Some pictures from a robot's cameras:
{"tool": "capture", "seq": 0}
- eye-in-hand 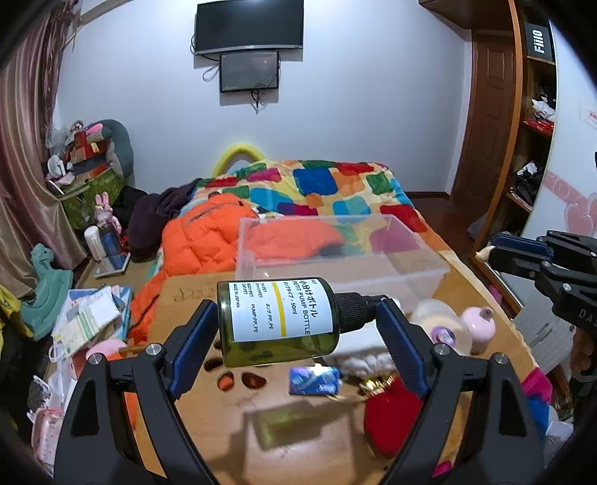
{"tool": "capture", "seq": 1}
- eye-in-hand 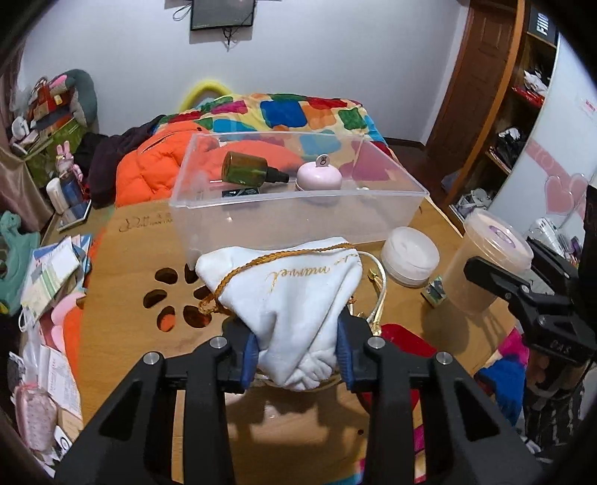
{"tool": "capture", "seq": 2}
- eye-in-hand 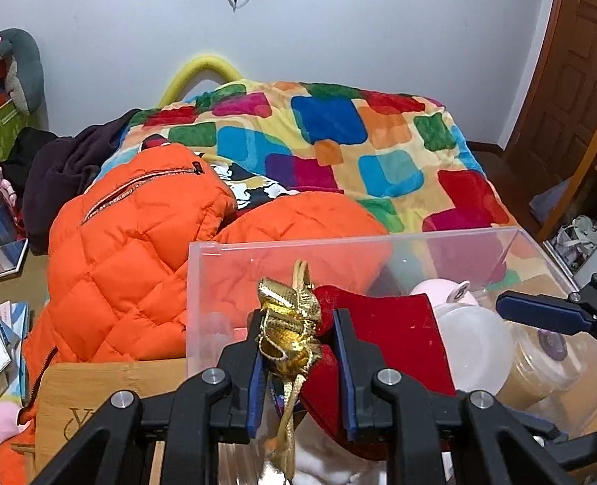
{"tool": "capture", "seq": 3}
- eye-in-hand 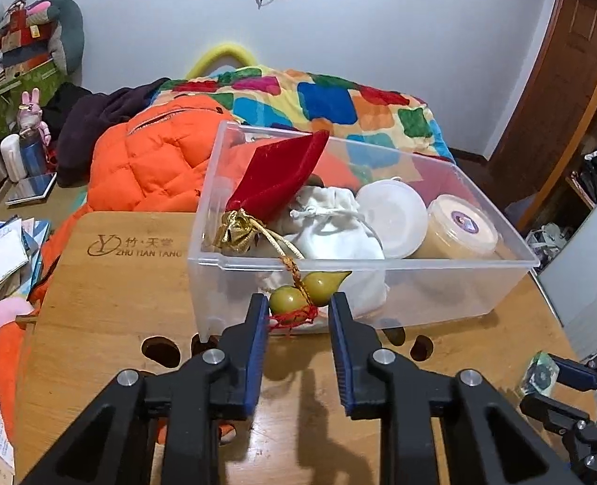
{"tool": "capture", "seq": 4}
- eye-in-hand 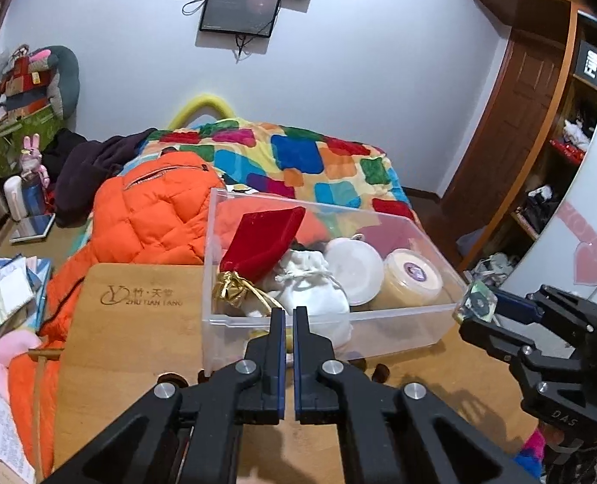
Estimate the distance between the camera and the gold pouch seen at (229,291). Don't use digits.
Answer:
eighteen centimetres
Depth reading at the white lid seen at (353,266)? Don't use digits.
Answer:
twenty-five centimetres
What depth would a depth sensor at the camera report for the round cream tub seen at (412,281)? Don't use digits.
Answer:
twenty-four centimetres
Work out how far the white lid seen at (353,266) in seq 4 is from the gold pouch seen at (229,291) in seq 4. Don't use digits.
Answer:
thirteen centimetres
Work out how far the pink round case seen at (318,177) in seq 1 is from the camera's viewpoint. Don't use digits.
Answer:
twenty-eight centimetres
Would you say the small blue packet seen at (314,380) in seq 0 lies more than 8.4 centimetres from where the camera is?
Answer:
yep
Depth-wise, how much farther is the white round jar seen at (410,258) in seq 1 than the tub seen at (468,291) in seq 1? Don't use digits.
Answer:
eight centimetres
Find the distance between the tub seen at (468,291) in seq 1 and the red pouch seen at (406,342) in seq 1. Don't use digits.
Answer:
six centimetres
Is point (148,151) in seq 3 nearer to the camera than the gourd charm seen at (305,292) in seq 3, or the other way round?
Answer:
the gourd charm seen at (305,292) in seq 3
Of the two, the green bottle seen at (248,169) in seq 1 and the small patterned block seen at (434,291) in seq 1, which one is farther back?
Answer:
the green bottle
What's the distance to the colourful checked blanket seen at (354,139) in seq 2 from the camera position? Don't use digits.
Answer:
sixty-four centimetres
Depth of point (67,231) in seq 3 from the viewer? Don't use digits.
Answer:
thirty-eight centimetres
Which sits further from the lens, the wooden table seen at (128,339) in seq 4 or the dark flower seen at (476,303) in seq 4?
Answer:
the wooden table
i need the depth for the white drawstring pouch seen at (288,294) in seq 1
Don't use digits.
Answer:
nine centimetres
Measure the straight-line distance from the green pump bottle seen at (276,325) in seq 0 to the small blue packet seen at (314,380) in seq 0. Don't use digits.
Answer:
fifteen centimetres
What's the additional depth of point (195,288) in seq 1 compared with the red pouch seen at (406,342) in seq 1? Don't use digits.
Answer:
five centimetres
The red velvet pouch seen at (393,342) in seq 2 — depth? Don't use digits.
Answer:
twelve centimetres
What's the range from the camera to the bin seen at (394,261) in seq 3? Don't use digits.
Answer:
fourteen centimetres
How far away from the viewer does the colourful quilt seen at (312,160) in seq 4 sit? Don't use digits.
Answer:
seventy-eight centimetres
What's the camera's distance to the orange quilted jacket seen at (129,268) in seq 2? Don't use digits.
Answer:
twenty-three centimetres
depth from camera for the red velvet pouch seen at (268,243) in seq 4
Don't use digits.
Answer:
nineteen centimetres
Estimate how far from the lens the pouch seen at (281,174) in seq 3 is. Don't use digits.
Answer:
seventeen centimetres
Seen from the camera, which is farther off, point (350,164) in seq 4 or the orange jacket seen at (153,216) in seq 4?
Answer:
point (350,164) in seq 4
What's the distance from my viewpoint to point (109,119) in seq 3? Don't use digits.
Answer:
sixty-one centimetres
